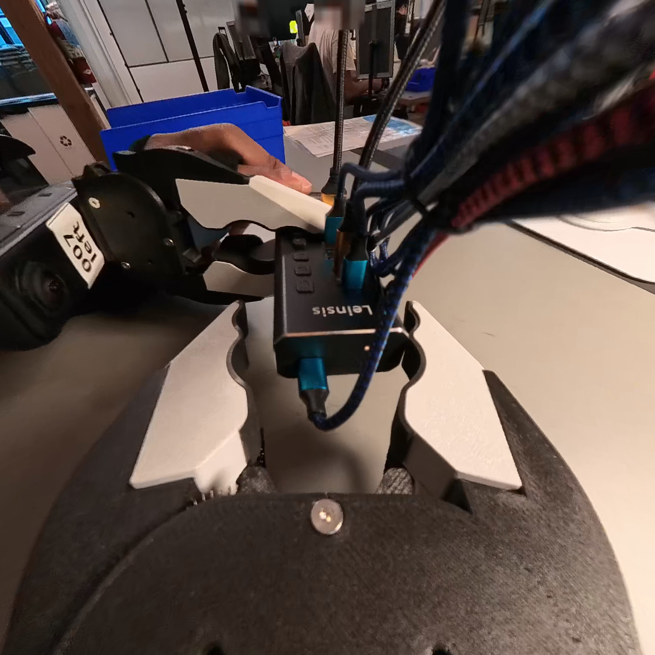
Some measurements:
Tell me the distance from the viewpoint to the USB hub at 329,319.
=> 10.3 centimeters.
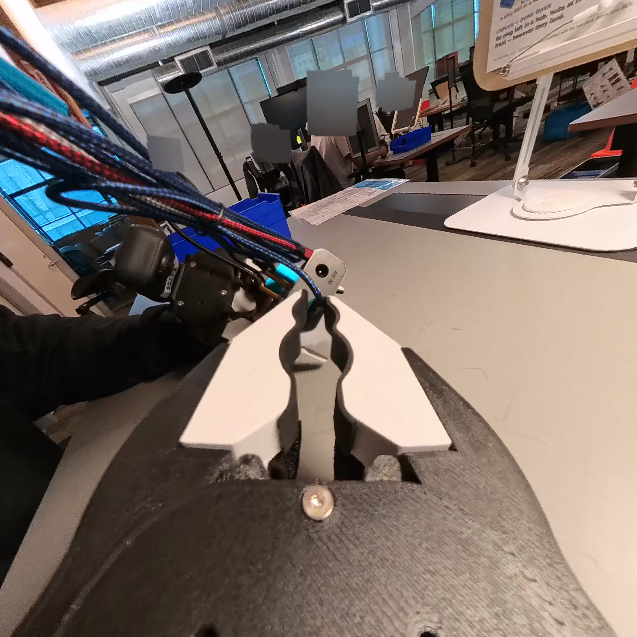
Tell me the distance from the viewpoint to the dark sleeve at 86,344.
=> 33.2 centimeters.
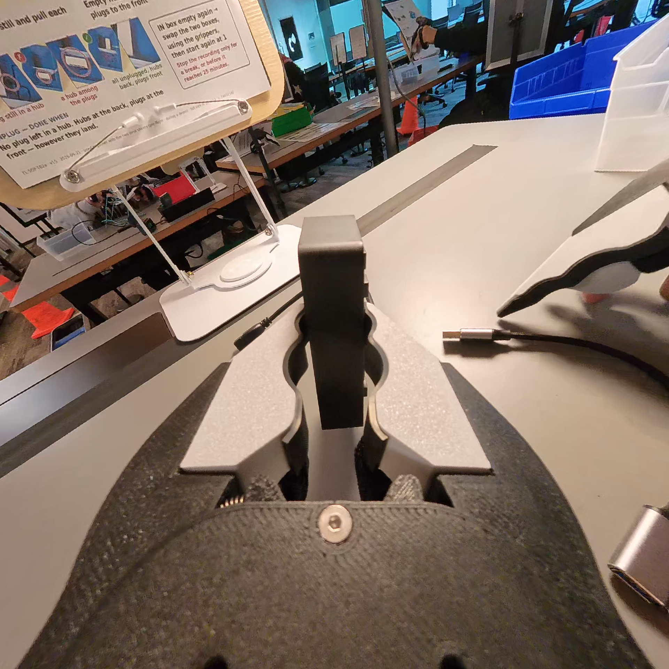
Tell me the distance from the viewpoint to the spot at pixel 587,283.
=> 18.6 centimeters.
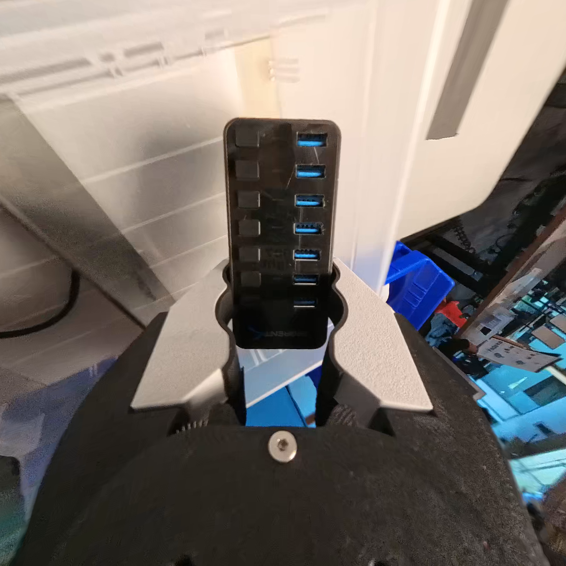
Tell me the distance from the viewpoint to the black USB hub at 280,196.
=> 10.5 centimeters.
